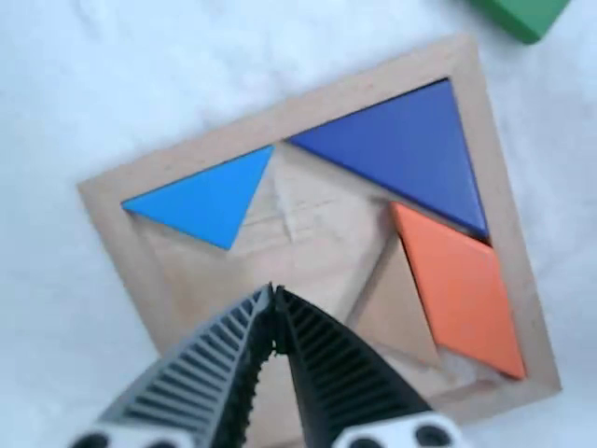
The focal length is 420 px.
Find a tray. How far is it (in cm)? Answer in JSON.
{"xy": [103, 200], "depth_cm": 12.5}
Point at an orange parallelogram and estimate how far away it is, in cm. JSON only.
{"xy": [461, 289], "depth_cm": 13.1}
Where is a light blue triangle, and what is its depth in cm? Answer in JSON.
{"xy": [203, 198], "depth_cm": 12.5}
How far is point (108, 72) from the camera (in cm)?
12.5
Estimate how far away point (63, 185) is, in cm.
13.1
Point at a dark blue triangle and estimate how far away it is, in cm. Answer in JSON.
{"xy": [400, 148], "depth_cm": 12.3}
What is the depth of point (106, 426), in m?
0.076
